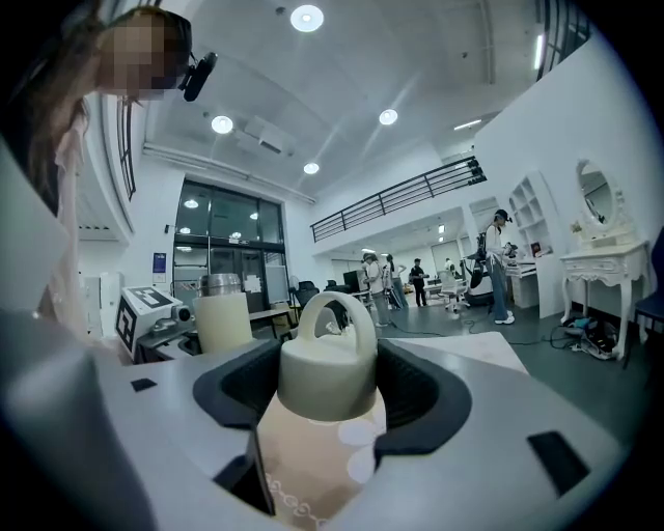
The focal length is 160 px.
Input: What is the depth value of the spot at pixel (434, 245) (m)?
Output: ~6.5 m
Input: For this image, is the camera closer to the spot at pixel (288, 131) or not, when compared with the spot at pixel (277, 404)? Write 1 for yes and 0 for no.
Output: 0
Input: Work out how far the spot at pixel (331, 170) is from the camera's viewpoint. In m, please.
Output: ~5.6 m
Input: What's the depth to the spot at pixel (215, 208) (m)?
Output: ~4.1 m
Input: Next, the distance between the spot at pixel (331, 170) and the spot at pixel (434, 245). In m, please.
Output: ~5.6 m
Input: Does the spot at pixel (298, 133) fall at a range of less than 2.5 m from the camera? Write 1 for yes and 0 for no.
Output: 0
Input: Straight-line distance, the spot at pixel (277, 404) to the spot at pixel (215, 208) (m)?
Output: ~5.5 m
Input: Let me know the depth of the spot at pixel (289, 198). In m, please.
Output: ~6.1 m
